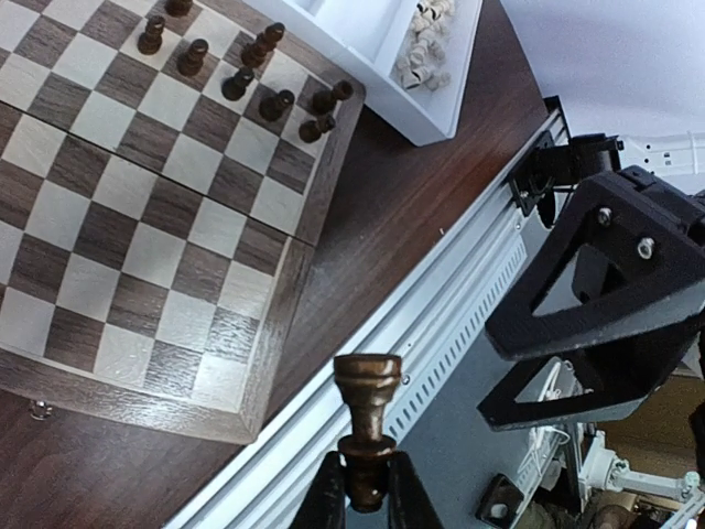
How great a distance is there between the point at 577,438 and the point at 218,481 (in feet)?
2.564

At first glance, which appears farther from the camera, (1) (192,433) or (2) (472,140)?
(2) (472,140)

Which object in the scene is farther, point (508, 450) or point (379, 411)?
point (508, 450)

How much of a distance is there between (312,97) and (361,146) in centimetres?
7.4

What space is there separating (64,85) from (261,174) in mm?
138

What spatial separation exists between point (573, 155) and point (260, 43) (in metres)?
0.436

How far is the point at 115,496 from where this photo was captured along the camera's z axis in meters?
0.181

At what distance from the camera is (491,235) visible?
44.1 centimetres

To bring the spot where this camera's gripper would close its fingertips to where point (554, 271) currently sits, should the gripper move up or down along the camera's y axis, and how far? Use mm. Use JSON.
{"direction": "up", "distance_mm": 55}

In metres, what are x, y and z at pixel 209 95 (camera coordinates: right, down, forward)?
(-0.095, -0.113, 0.199)

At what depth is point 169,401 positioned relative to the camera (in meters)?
0.190

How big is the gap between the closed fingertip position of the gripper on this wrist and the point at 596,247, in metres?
0.113

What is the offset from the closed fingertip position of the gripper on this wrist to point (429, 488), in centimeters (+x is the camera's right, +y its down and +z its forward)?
(7.6, 19.5, 28.9)

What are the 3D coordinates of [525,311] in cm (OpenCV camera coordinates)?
(5.3, 1.1, 11.2)

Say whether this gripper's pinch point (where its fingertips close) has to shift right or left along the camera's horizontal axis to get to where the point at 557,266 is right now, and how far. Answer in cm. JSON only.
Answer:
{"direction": "right", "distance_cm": 6.7}

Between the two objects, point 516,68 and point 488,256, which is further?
point 516,68

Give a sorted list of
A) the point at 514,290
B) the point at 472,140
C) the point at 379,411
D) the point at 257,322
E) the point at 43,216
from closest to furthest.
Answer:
the point at 379,411, the point at 514,290, the point at 43,216, the point at 257,322, the point at 472,140

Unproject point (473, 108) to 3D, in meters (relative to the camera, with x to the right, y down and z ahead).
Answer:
(0.138, -0.211, 0.421)

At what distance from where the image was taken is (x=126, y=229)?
6.85 inches

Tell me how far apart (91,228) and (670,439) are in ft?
7.814

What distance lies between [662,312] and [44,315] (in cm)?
27.1

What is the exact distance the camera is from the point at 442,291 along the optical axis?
37.9 cm

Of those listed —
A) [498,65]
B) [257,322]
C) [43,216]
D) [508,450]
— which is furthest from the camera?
[508,450]

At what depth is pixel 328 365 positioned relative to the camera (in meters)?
0.293

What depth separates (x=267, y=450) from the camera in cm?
25.7

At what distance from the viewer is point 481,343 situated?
429mm

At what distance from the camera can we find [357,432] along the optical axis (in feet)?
0.277
